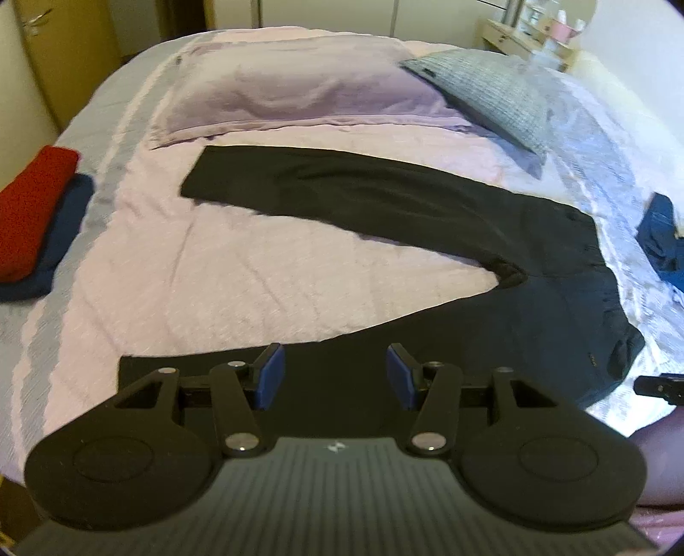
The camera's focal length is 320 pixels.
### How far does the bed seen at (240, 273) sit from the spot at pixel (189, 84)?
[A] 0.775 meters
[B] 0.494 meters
[B]

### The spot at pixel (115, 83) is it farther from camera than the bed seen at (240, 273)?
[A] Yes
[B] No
[A]

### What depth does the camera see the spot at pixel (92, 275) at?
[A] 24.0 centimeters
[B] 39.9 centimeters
[B]

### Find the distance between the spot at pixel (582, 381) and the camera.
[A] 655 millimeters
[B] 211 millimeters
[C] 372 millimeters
[C]

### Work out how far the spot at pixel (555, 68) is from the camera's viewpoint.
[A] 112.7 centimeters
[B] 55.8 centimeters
[A]

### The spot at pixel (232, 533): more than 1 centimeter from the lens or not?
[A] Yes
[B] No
[A]

